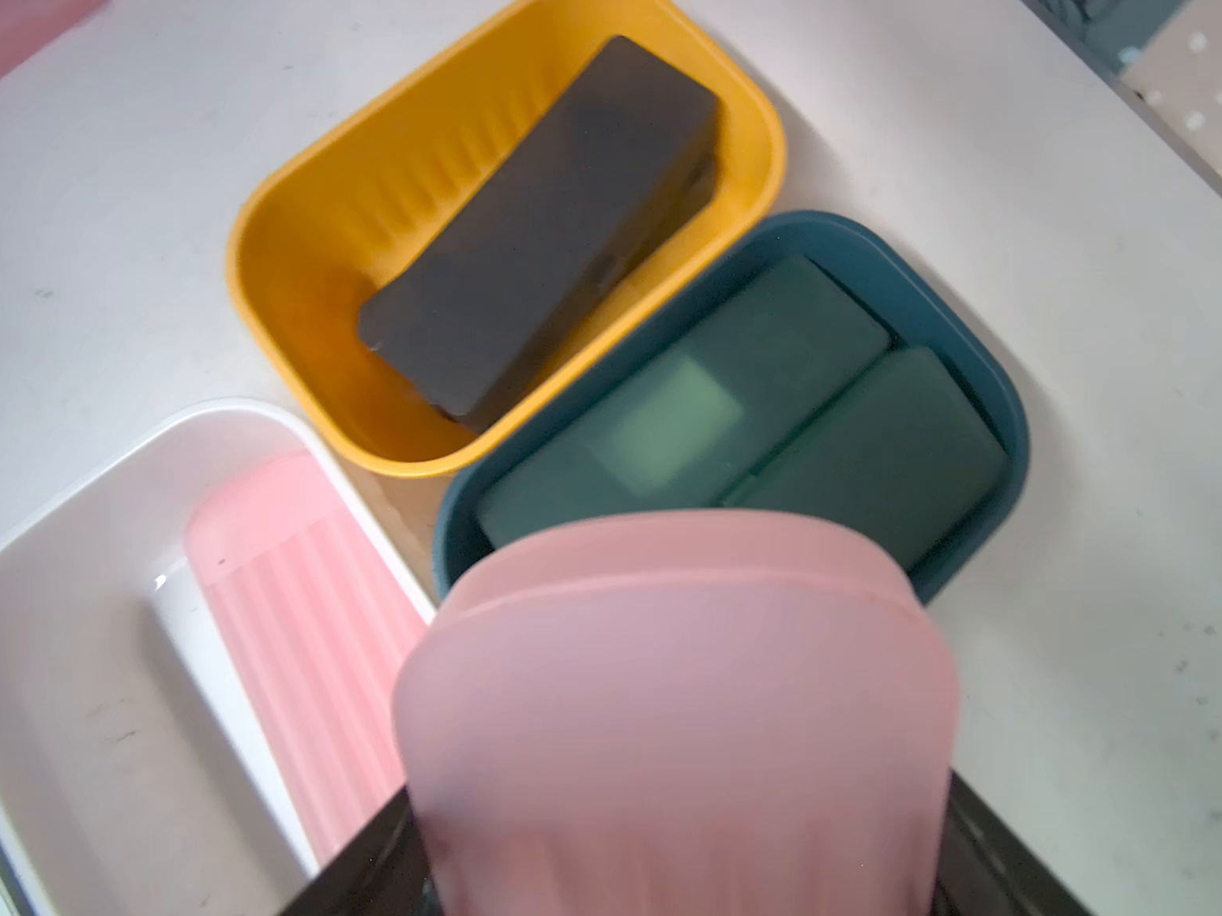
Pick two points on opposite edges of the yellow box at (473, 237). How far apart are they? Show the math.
True span: about 24.7 cm
Edge pixels: (290, 385), (715, 45)
Apparent span = sqrt((715 - 290)^2 + (385 - 45)^2) = 544 px
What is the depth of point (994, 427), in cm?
24.2
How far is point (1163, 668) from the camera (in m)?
0.281
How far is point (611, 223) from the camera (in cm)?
25.0
